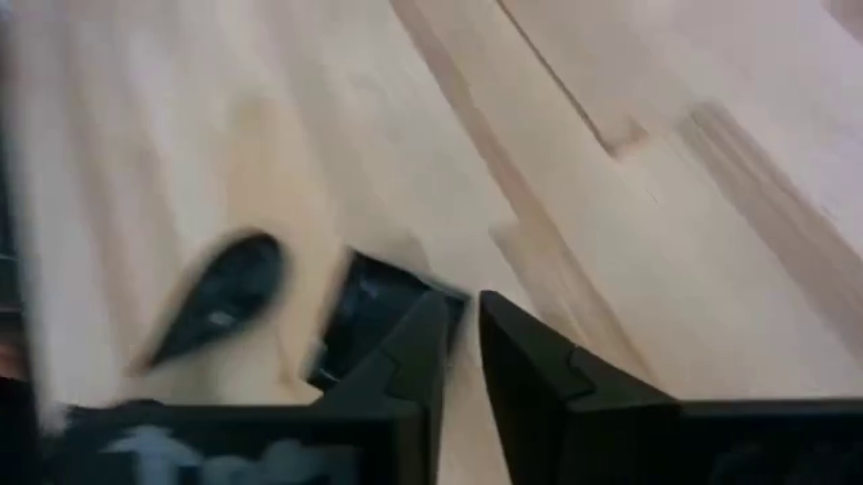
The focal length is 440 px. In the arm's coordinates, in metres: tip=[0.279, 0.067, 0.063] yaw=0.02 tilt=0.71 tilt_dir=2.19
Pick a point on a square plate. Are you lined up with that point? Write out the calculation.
Square plate: at (362, 298)
Going straight down, the gripper lands at: (546, 325)
Offset right in the image ≈ -0.081 m
Offset up in the image ≈ 0.013 m
Image right, in the arm's axes = (cos(yaw), sin(yaw)) = (cos(0.02), sin(0.02)) = (1.000, 0.020)
Image up, in the arm's axes = (-sin(yaw), cos(yaw)) = (-0.020, 1.000)
Move = offset right × image right + offset up × image up = -0.081 × (1.000, 0.020) + 0.013 × (-0.020, 1.000) = (-0.081, 0.011) m
Target = tip + move = (0.279, 0.067) + (-0.081, 0.011) = (0.198, 0.078) m
Distance to move = √((-0.081)² + 0.011²) = 0.082 m
Lined up (within 0.02 m)? 0.082 ≥ 0.02, so no
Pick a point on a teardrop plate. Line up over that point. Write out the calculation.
Teardrop plate: at (217, 298)
Going straight down, the gripper lands at: (546, 325)
Offset right in the image ≈ -0.162 m
Offset up in the image ≈ 0.014 m
Image right, in the arm's axes = (cos(yaw), sin(yaw)) = (cos(0.02), sin(0.02)) = (1.000, 0.020)
Image up, in the arm's axes = (-sin(yaw), cos(yaw)) = (-0.020, 1.000)
Move = offset right × image right + offset up × image up = -0.162 × (1.000, 0.020) + 0.014 × (-0.020, 1.000) = (-0.162, 0.011) m
Target = tip + move = (0.279, 0.067) + (-0.162, 0.011) = (0.117, 0.078) m
Distance to move = √((-0.162)² + 0.011²) = 0.162 m
Lined up before the move (within 0.02 m)? 0.162 ≥ 0.02, so no
